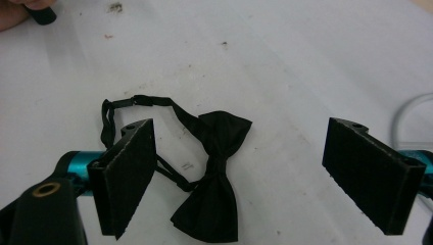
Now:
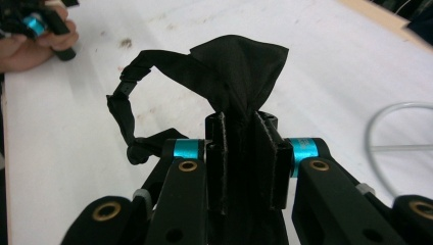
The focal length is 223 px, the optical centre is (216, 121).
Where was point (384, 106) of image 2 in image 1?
[414, 95]
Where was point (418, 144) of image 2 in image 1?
out of view
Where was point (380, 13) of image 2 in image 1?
out of view
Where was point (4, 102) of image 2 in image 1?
out of view
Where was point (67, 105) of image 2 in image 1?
[43, 76]
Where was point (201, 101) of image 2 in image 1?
[200, 79]
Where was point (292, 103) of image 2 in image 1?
[306, 86]
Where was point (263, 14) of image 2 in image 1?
out of view
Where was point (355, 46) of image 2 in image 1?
[382, 24]
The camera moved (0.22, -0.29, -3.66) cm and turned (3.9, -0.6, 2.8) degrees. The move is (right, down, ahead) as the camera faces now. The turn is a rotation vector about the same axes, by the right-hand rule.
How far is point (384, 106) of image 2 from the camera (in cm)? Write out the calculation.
Match in image 1: (414, 95)
Lens distortion: small
Corrected for the turn = (414, 95) rotated by (-3.9, 0.6, -2.8) degrees = (416, 100)
Disparity in x = 416 − 384 = 32 px
Pixels from centre = 416 − 216 = 200 px
Depth = (focal length × move right − pixels from centre × move ahead) / disparity = (223 × 0.22 − 200 × (-3.66)) / 32 = (49.06 − (-732)) / 32 = 781.06 / 32 = 24.4 cm
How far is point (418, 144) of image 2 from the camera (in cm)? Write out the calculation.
Match in image 1: out of view, so can't triangulate
Estimated depth ≈ 22.2 cm
